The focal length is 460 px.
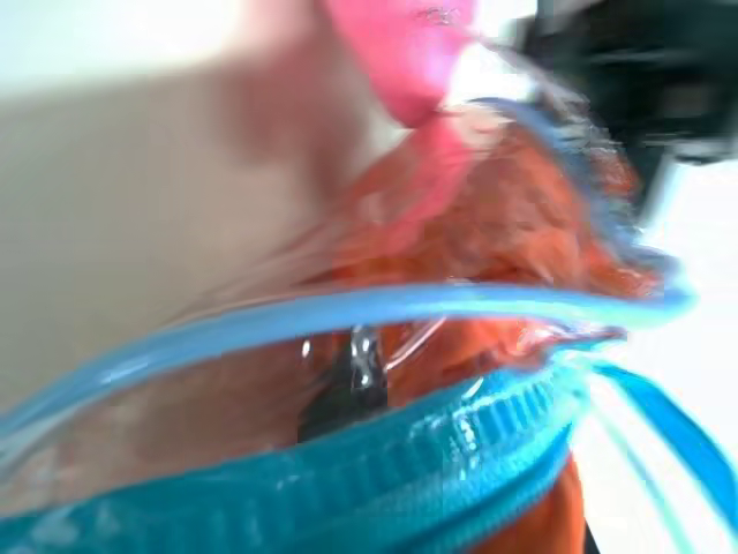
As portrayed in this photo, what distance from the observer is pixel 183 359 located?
0.269 ft

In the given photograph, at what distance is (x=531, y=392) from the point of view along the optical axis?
83 millimetres

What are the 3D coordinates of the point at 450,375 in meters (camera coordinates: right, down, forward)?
(0.015, 0.017, 0.078)

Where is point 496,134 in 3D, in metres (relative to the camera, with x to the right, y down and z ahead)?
(0.033, -0.035, 0.112)

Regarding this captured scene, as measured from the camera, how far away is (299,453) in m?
0.06

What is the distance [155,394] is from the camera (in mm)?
82

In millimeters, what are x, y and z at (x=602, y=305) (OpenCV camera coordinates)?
(55, 7, 104)

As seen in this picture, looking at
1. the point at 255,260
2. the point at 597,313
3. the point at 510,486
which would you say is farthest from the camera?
the point at 255,260

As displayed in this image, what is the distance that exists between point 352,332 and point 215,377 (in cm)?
2.6

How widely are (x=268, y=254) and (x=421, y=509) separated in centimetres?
12.2

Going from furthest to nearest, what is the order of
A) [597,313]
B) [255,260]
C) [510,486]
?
[255,260]
[597,313]
[510,486]

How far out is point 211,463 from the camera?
71 millimetres

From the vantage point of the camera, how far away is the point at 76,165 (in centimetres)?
11.9

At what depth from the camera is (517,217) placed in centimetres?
9.8

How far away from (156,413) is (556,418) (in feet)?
0.24

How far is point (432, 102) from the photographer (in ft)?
0.40

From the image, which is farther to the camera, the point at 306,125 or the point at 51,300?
the point at 306,125

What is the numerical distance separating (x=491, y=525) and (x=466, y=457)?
1.2 centimetres

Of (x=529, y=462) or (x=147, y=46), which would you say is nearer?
(x=529, y=462)

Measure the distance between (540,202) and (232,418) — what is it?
7.9 centimetres

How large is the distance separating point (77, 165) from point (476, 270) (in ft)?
0.35

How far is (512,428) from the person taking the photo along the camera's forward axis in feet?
0.25

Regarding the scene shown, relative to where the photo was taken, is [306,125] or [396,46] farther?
[306,125]
